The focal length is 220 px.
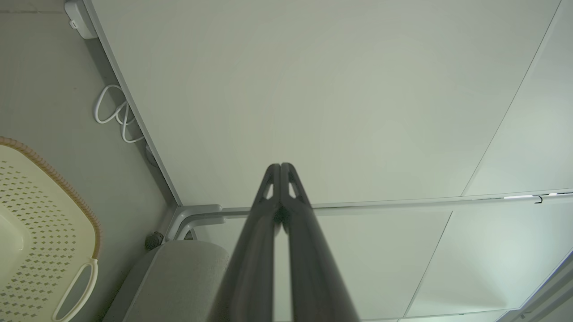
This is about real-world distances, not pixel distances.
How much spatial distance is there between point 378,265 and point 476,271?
57.6cm

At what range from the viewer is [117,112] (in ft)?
2.216

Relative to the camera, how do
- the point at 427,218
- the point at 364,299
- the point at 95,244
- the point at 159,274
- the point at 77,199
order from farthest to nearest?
the point at 364,299 → the point at 427,218 → the point at 159,274 → the point at 95,244 → the point at 77,199

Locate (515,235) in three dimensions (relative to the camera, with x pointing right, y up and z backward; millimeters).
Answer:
(1082, -384, -985)

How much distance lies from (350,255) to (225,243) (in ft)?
2.049

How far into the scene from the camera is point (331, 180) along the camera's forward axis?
841 millimetres

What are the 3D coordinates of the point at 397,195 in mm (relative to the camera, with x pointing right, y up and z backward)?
(449, -167, -889)

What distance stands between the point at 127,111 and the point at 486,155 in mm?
1258

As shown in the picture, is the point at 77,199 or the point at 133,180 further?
the point at 133,180

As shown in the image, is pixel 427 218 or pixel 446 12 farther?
pixel 427 218

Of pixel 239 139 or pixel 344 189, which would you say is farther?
pixel 344 189

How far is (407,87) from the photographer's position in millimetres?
640

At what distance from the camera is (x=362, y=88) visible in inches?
25.30

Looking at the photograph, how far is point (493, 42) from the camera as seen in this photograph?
56.9cm

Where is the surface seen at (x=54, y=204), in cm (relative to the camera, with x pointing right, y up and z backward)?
(-42.2, -9.1, -37.4)

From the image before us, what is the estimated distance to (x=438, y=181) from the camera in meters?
0.848

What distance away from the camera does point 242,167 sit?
801 millimetres

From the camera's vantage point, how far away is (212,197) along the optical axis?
2.919ft

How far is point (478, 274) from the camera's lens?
1.184 meters

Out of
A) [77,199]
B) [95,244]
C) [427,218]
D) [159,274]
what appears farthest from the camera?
[427,218]

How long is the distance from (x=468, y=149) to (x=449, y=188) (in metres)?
0.191

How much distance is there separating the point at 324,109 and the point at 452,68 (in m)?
0.377

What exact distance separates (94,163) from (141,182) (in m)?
0.207
